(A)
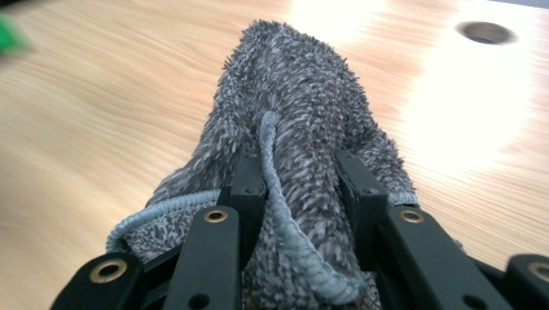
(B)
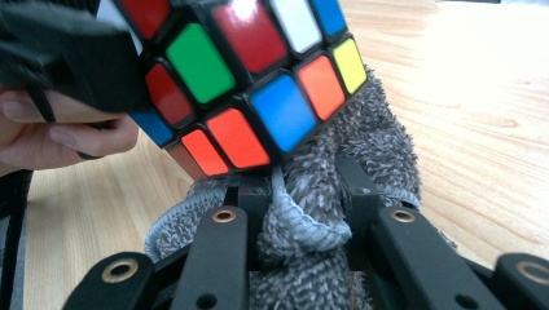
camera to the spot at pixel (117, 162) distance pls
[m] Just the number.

0.286

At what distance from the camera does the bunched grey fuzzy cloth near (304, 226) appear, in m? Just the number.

0.067

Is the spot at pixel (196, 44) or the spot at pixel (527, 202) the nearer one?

spot at pixel (196, 44)

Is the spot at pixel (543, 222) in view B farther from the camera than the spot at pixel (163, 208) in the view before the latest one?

yes

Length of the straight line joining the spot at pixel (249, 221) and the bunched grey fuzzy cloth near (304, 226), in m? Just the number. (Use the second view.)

0.016

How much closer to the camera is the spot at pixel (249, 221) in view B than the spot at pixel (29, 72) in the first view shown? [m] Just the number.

0.208

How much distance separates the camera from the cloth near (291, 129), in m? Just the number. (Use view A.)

0.091

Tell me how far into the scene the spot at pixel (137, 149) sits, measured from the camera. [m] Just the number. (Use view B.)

0.295

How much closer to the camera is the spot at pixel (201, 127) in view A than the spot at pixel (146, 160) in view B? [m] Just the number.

0.057

